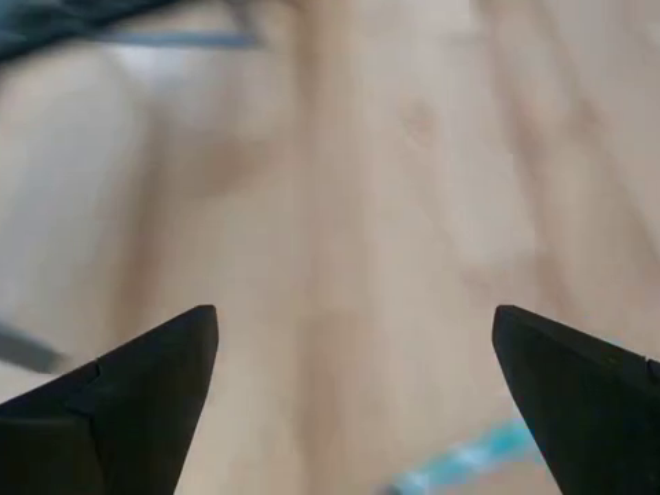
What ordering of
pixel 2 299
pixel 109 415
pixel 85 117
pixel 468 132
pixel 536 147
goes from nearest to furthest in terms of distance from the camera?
pixel 109 415 < pixel 536 147 < pixel 468 132 < pixel 2 299 < pixel 85 117

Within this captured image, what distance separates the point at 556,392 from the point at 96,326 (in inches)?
11.75

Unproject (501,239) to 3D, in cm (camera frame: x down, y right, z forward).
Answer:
(-0.4, 9.5, 25.0)

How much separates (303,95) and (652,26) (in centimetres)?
24.0

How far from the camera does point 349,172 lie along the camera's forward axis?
304 millimetres

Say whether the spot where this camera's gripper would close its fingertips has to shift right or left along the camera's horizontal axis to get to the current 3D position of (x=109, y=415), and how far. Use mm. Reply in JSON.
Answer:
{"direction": "left", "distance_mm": 38}

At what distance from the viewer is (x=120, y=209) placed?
1.156ft

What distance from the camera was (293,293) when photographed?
10.63 inches

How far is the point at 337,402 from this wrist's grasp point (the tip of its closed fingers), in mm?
136

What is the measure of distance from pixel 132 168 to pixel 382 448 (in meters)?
0.299

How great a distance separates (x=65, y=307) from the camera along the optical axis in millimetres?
318

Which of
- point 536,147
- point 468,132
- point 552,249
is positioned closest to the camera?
point 552,249

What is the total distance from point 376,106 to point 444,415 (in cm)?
21.7

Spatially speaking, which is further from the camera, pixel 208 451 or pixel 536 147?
pixel 536 147

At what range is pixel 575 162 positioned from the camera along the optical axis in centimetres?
26.0

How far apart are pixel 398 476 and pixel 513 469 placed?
0.167 feet

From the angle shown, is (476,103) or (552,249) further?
(476,103)

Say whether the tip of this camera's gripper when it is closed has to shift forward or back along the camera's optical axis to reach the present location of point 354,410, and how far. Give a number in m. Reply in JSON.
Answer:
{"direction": "forward", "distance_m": 0.117}

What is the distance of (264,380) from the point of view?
0.812 ft

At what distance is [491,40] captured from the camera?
327 mm

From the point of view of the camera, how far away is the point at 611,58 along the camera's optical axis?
0.289m

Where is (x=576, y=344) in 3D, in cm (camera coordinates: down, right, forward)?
(1.8, 4.5, 8.2)

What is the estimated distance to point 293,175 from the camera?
1.041ft

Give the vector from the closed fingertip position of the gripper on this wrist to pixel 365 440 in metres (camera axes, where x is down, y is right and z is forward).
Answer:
(0.075, 0.010, 0.108)

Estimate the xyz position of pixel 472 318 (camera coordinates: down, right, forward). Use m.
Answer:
(0.037, 0.074, 0.233)

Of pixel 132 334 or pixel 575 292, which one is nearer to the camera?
pixel 575 292

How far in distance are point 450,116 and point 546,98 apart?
60 millimetres
